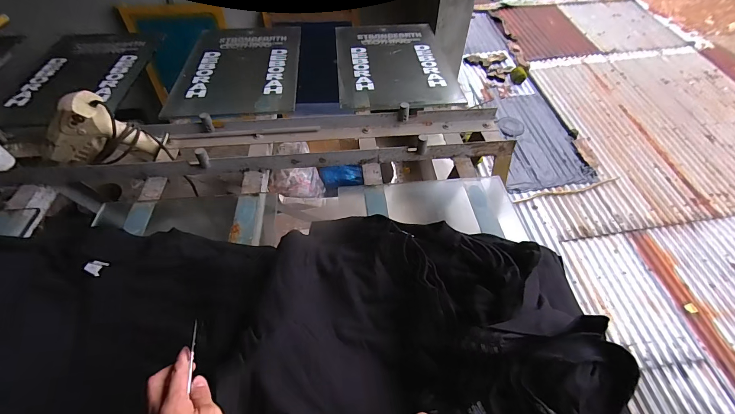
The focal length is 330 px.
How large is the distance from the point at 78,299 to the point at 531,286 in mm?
749

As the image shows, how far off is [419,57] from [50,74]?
1.411 meters

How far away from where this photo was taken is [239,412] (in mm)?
426

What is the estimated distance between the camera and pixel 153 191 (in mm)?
855

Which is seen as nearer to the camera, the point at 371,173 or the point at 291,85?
the point at 371,173

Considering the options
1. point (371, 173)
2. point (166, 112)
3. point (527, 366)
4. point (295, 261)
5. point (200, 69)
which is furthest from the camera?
point (200, 69)

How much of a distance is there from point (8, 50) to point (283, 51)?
121.6 centimetres

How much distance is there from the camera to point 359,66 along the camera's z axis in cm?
124.2

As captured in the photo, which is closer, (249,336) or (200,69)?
(249,336)

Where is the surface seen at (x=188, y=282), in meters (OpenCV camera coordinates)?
(-0.328, 0.138, 0.605)

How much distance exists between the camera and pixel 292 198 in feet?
5.476

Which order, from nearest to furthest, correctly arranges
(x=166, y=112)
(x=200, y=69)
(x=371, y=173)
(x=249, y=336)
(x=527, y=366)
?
1. (x=527, y=366)
2. (x=249, y=336)
3. (x=371, y=173)
4. (x=166, y=112)
5. (x=200, y=69)

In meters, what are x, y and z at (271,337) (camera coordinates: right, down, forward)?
(-0.138, 0.187, 0.476)

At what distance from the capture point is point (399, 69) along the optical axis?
1227mm

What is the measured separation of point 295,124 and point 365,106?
9.26 inches

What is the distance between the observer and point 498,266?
55.0 cm

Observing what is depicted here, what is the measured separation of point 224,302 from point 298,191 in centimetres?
120.3

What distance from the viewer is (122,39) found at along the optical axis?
4.582ft

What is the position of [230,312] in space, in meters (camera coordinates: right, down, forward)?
(-0.223, 0.173, 0.541)

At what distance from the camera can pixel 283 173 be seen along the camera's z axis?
1.663m

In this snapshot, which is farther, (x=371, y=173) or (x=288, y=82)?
(x=288, y=82)

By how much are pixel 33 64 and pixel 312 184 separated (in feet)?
4.375

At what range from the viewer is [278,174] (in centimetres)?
164.9
